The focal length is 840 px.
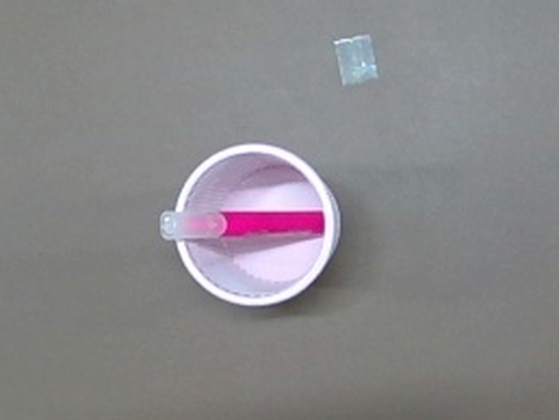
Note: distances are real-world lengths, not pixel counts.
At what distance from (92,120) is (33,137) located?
0.04 meters

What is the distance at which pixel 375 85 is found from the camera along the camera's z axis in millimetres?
550

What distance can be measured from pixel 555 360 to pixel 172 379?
0.26m

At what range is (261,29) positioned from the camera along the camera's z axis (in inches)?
22.03

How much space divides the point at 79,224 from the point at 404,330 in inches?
9.04

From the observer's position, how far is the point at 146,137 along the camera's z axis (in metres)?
0.57

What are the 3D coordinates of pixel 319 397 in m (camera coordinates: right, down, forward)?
(0.027, 0.126, 0.558)

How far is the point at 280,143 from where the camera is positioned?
1.833ft

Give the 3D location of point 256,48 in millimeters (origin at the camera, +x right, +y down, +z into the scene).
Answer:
(-14, -105, 560)

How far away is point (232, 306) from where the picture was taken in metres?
0.57

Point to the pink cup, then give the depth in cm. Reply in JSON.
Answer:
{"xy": [265, 289], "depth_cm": 50.8}

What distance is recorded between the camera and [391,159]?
549mm

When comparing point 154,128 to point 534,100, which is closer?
point 534,100

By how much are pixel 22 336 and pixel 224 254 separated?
0.16 m

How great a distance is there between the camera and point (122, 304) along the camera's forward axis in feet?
1.89

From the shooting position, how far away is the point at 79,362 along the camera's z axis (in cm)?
58.0

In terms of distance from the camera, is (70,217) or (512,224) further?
(70,217)
